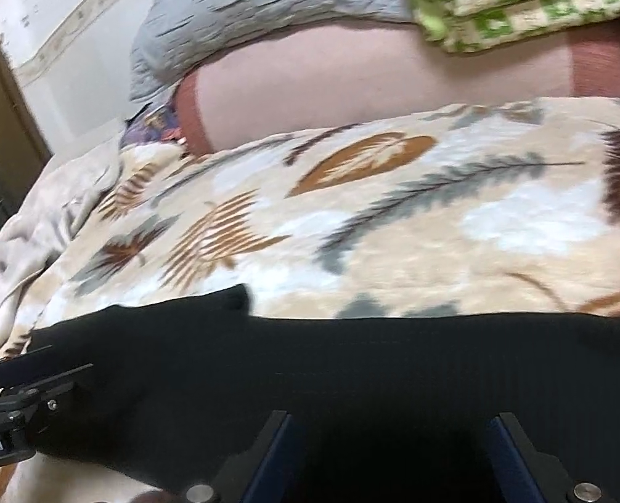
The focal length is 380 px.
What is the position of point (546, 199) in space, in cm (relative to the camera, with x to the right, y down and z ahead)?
(17.7, -4.8, 25.0)

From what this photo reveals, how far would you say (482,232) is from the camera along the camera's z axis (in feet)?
0.81

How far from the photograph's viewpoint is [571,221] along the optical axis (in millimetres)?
224

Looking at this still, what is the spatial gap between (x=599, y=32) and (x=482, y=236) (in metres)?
0.45

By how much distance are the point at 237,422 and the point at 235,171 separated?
39.3 centimetres

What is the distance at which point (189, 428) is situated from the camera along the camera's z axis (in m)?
0.19

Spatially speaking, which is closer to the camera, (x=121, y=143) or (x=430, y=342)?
(x=430, y=342)

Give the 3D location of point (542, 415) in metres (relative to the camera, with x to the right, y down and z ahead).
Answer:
(0.094, 0.066, 0.124)

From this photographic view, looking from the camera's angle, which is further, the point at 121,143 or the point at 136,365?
the point at 121,143

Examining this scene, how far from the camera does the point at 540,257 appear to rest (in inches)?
8.16

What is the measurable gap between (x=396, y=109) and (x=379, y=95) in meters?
0.03

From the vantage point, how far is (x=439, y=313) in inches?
8.39

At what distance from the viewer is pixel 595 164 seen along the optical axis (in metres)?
0.27

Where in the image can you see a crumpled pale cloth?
(12,265)

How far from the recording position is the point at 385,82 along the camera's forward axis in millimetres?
523

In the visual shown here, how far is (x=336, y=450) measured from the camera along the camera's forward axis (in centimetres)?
15.3

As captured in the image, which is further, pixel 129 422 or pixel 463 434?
pixel 129 422

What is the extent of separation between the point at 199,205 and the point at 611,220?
44.1 centimetres
